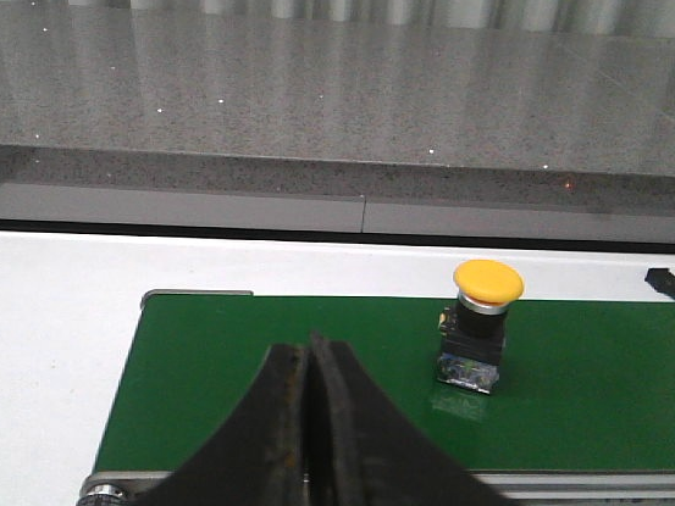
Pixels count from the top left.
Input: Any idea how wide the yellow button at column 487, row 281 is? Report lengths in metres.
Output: 0.037 m
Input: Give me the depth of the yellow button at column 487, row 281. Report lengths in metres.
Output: 0.338 m
